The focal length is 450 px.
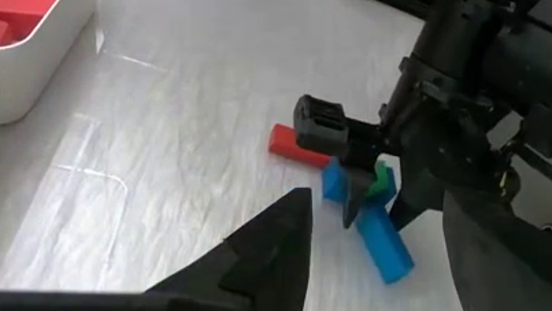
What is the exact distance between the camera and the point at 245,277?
0.07m

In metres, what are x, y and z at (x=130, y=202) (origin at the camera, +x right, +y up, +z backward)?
(-0.104, -0.033, -0.336)

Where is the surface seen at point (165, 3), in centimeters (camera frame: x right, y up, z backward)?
(-11.9, 16.5, -48.7)

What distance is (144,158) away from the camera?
0.36 metres

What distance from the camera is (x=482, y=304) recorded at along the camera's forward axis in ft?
0.26

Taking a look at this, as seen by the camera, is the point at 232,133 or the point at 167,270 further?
the point at 232,133

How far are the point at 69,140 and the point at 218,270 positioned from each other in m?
0.32

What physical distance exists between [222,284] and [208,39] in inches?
17.33

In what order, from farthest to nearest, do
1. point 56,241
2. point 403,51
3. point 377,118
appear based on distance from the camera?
1. point 403,51
2. point 377,118
3. point 56,241

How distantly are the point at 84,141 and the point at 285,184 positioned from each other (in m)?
0.16

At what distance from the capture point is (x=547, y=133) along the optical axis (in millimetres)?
217

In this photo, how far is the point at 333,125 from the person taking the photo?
0.31m

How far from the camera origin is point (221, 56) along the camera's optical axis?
0.47 m

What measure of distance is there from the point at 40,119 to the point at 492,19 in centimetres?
32.6

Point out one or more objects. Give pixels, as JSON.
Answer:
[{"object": "green block", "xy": [382, 178]}, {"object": "red block", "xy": [292, 143]}, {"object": "blue cube", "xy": [332, 178]}]

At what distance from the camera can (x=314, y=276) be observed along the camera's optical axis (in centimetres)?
34.9

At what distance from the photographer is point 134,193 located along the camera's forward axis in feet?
1.12

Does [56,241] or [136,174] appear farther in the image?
[136,174]
